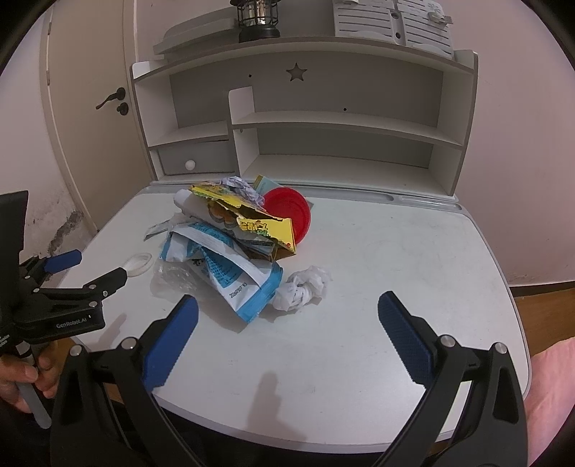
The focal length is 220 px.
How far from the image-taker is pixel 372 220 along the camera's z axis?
1.118 ft

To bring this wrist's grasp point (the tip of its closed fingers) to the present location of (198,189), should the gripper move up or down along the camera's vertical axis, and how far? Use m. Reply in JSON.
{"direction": "up", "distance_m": 0.090}

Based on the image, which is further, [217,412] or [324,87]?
[324,87]

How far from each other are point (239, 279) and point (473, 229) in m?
0.408

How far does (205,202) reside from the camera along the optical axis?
0.824 feet

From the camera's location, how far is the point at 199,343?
0.199 meters

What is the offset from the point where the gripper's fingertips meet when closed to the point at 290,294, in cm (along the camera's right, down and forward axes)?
(0.1, 1.9, 7.4)

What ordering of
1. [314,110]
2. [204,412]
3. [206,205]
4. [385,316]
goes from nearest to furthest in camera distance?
[385,316]
[204,412]
[206,205]
[314,110]

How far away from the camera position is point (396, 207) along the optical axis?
0.365 meters

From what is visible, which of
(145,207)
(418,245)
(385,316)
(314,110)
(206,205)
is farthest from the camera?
(314,110)

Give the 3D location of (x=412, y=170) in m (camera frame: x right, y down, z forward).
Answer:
(0.317, -0.168, 0.488)

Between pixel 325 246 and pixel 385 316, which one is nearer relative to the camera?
pixel 385 316

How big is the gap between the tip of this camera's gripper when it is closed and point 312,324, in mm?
104

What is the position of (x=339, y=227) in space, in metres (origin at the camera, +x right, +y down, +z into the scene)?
(0.077, -0.012, 0.330)

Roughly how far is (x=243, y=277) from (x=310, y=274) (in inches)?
2.63

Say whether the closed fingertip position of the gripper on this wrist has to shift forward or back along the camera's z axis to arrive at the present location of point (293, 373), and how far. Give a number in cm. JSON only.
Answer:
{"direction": "forward", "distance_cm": 4.7}

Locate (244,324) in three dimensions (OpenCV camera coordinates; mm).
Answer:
(-47, 94, 218)

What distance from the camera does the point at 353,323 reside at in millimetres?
212

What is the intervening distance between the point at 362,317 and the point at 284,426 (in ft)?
0.448

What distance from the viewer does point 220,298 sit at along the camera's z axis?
243 millimetres

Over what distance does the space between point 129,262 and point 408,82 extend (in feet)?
2.233

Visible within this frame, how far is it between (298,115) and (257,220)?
332mm

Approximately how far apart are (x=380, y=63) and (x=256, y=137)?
14.64 inches

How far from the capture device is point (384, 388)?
0.154 meters

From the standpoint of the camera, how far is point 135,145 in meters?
0.644

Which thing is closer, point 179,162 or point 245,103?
point 245,103

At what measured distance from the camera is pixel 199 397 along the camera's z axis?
0.154m
